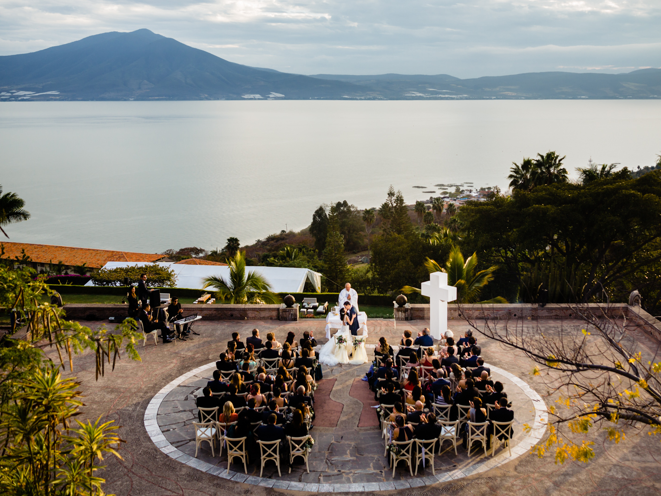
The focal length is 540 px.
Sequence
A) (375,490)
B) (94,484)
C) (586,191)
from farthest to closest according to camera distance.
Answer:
(586,191) > (375,490) > (94,484)

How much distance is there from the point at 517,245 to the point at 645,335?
14.7m

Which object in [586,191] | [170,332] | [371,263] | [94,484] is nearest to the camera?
[94,484]

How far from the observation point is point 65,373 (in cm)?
1428

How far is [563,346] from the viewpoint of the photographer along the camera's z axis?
7357 millimetres

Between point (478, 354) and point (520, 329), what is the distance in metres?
4.56

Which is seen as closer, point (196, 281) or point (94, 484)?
point (94, 484)

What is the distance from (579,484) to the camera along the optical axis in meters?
8.87

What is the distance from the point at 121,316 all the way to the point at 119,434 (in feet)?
26.1

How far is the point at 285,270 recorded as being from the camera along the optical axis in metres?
34.3

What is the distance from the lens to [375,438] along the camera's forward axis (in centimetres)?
1063

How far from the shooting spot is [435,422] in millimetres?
9401

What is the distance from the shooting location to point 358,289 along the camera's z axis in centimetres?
4545

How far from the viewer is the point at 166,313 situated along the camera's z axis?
54.0ft

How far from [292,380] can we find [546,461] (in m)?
5.21

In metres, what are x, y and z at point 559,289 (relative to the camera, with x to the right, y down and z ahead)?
(8.09, 1.48, 18.81)

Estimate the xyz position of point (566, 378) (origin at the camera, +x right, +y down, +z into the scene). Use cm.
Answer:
(576, 318, 1301)

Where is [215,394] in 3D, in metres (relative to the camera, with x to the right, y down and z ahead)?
(-2.31, 2.96, 10.99)

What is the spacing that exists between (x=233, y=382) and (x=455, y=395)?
171 inches

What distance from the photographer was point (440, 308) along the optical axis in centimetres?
1567

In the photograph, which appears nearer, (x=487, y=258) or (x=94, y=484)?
(x=94, y=484)

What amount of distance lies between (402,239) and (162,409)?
35740mm
